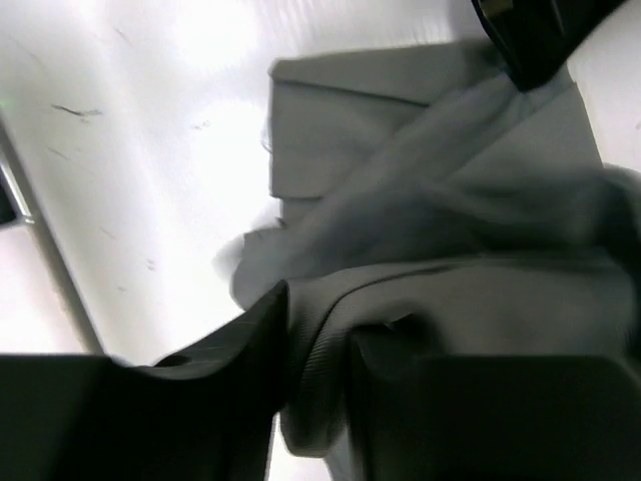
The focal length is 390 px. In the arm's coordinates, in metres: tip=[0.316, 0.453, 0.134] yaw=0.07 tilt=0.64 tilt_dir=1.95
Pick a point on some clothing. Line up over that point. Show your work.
Clothing: at (421, 191)
Where the gripper would land: (314, 288)
Offset right in the picture ≈ 0.038 m
Offset up in the picture ≈ 0.023 m
Picture right, in the arm's axes = (cos(yaw), sin(yaw)) = (cos(0.07), sin(0.07)) = (0.998, 0.070)
Picture up, in the arm's axes = (-sin(yaw), cos(yaw)) = (-0.070, 0.998)
Move = offset right × picture right + offset up × picture up = 0.038 × (0.998, 0.070) + 0.023 × (-0.070, 0.998) = (0.036, 0.026) m
Goal = tip + move = (0.316, 0.453) + (0.036, 0.026) = (0.352, 0.479) m
Distance to move = √(0.036² + 0.026²) = 0.044 m
Lined up before moving (within 0.02 m)? 0.044 ≥ 0.02, so no
